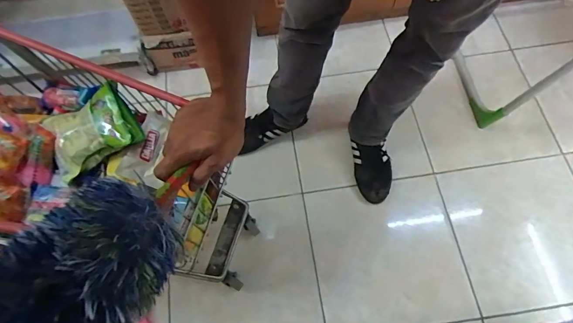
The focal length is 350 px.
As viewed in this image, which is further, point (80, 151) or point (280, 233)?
point (280, 233)

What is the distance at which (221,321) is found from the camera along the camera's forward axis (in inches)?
35.20

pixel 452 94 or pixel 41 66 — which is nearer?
pixel 41 66

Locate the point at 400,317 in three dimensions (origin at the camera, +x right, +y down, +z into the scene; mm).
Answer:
(289, 395, 883)

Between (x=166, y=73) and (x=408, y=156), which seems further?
(x=166, y=73)

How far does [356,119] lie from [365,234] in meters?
0.322

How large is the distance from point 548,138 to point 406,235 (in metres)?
0.543

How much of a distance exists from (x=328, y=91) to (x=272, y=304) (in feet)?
2.210

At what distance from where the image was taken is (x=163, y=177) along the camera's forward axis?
0.449 metres

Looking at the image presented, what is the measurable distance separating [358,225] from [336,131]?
315mm

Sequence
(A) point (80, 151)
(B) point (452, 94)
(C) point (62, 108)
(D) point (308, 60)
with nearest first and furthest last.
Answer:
(A) point (80, 151) → (C) point (62, 108) → (D) point (308, 60) → (B) point (452, 94)

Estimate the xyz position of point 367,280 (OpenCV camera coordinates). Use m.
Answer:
(0.215, 0.317, 0.930)

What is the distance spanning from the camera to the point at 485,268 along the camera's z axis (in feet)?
3.047

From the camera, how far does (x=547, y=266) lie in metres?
0.913

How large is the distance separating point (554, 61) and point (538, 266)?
27.22 inches

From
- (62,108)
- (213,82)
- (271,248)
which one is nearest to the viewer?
(213,82)

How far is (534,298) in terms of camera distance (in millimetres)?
876

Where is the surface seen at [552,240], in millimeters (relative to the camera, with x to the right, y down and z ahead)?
(719, 214, 947)

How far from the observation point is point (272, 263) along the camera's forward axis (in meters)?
0.959

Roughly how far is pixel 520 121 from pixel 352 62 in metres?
0.554

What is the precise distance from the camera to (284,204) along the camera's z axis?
1.012 m

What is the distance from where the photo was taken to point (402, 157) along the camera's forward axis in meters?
1.028

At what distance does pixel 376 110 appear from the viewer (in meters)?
0.917
